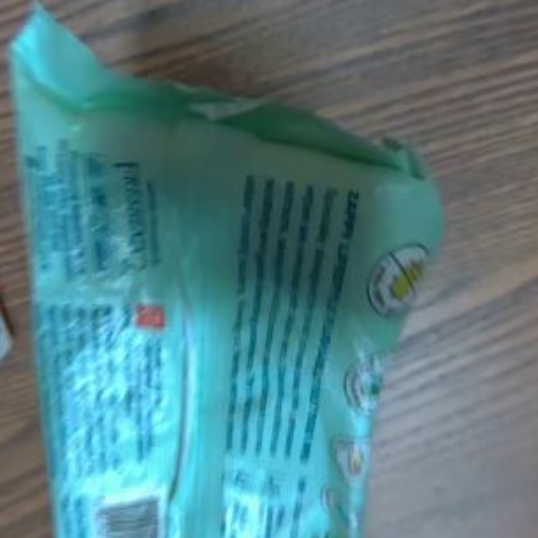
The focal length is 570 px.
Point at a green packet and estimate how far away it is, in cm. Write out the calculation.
Location: (234, 229)
Endpoints: (34, 290), (402, 318)
Size in pixels = sqrt((402 - 34)^2 + (318 - 290)^2) = 369 px
True size ≈ 6.3 cm
Depth = focal length * true size / size in pixels = 570 * 6.3 / 369 = 9.7 cm
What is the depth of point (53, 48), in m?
0.091
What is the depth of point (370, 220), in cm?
8.6
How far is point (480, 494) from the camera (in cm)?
26.3
